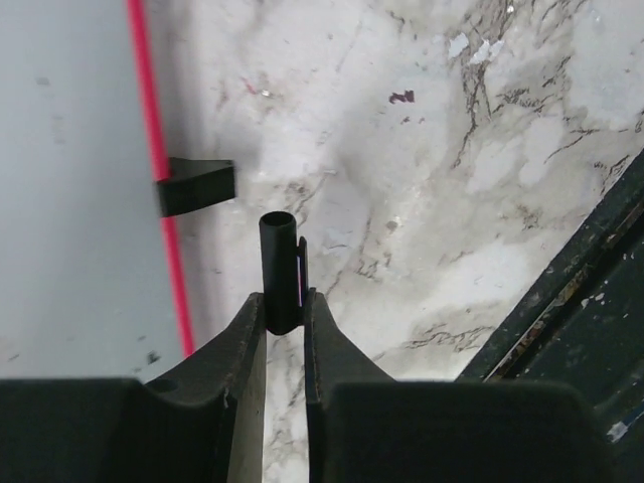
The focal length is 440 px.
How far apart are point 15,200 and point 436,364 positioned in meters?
0.190

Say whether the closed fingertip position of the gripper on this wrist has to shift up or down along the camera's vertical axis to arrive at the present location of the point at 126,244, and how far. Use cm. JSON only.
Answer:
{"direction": "up", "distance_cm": 2.0}

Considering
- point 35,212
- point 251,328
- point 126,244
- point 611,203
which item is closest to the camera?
point 251,328

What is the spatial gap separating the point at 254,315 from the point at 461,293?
11.8cm

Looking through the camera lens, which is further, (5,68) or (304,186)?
(304,186)

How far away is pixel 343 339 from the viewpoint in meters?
0.103

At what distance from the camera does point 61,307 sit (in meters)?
0.141

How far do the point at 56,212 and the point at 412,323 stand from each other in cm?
15.5

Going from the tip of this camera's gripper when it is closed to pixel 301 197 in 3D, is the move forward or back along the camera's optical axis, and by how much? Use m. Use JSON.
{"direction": "forward", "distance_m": 0.040}

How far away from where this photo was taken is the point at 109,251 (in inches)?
5.88

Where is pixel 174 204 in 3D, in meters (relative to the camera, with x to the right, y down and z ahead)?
(-0.052, -0.013, 0.151)

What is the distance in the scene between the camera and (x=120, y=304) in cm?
15.7

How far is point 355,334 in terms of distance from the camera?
215 mm

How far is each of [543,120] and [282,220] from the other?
11.4 cm

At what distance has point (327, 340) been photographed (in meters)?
0.101

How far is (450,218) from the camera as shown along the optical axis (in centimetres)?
18.8

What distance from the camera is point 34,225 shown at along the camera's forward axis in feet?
0.425

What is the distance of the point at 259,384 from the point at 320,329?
20mm

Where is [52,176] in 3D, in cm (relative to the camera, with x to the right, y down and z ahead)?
(-8.3, -2.0, 13.0)

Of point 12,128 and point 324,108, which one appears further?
point 324,108

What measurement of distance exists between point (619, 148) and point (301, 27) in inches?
5.16

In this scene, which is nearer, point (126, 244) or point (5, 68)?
point (5, 68)

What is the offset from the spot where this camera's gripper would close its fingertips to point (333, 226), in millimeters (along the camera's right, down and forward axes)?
(17, -27, 44)

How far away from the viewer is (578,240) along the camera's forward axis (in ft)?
0.621

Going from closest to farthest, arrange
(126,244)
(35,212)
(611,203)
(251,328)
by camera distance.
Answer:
(251,328)
(35,212)
(126,244)
(611,203)

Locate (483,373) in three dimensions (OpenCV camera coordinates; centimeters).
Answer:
(8.2, 6.7, 22.1)

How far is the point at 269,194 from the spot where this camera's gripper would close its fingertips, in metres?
0.058
